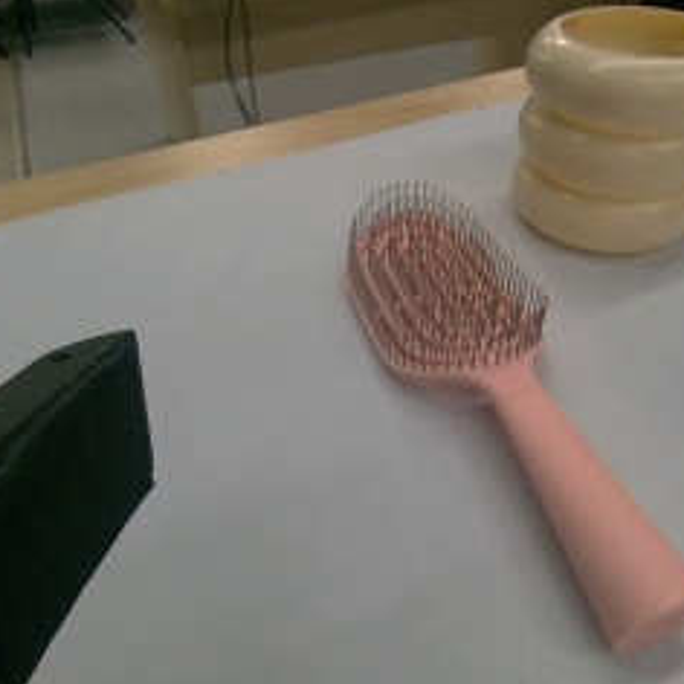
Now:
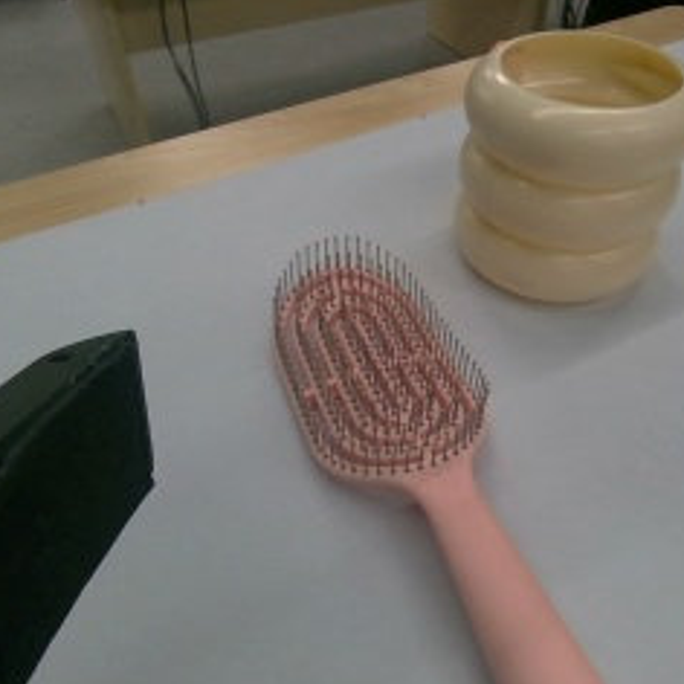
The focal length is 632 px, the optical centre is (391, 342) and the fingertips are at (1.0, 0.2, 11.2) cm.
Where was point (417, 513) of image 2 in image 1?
[482, 411]
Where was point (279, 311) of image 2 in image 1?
[353, 248]
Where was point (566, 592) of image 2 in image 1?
[626, 476]
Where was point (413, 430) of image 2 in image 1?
[476, 338]
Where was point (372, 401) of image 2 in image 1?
[438, 318]
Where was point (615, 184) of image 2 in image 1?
[665, 132]
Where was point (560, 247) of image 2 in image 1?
[614, 196]
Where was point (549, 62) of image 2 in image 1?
[603, 36]
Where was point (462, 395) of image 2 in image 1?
[521, 313]
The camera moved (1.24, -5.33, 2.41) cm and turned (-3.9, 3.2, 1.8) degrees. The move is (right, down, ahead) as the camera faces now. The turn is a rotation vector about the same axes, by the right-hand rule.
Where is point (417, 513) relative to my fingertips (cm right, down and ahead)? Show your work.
In image 1: (482, 411)
Lens distortion: small
With the camera's turn undone = (482, 411) rotated by (3.9, -3.2, -1.8) degrees = (447, 365)
Disparity in y = 365 - 513 = -148 px
Pixels from centre = 365 - 342 = 23 px
Depth = (focal length * move down - pixels from centre * move ahead) / disparity = (632 * (-5.33) - 23 * 2.41) / (-148) = (-3368.56 - 55.43) / (-148) = -3423.99 / (-148) = 23.1 cm
Right of the camera = (x - centre x) * depth / focal length = (417 - 391) * 23.1 / 632 = 1.0 cm
Down from the camera = (y - centre y) * depth / focal length = (513 - 342) * 23.1 / 632 = 6.3 cm
Offset = (right, down, depth) - fingertips = (1.0, 6.3, 23.1) - (1.0, 0.2, 11.2) = (0.0, 6.1, 11.9) cm
Is that point where the fingertips would close? no
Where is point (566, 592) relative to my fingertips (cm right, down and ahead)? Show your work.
In image 1: (626, 476)
Lens distortion: small
With the camera's turn undone = (626, 476) rotated by (3.9, -3.2, -1.8) degrees = (587, 423)
Disparity in y = 423 - 592 = -169 px
Pixels from centre = 423 - 342 = 81 px
Depth = (focal length * move down - pixels from centre * move ahead) / disparity = (632 * (-5.33) - 81 * 2.41) / (-169) = (-3368.56 - 195.21) / (-169) = -3563.77 / (-169) = 21.1 cm
Right of the camera = (x - centre x) * depth / focal length = (566 - 391) * 21.1 / 632 = 5.8 cm
Down from the camera = (y - centre y) * depth / focal length = (592 - 342) * 21.1 / 632 = 8.3 cm
Offset = (right, down, depth) - fingertips = (5.8, 8.3, 21.1) - (1.0, 0.2, 11.2) = (4.8, 8.1, 9.9) cm
Is that point where the fingertips would close? no
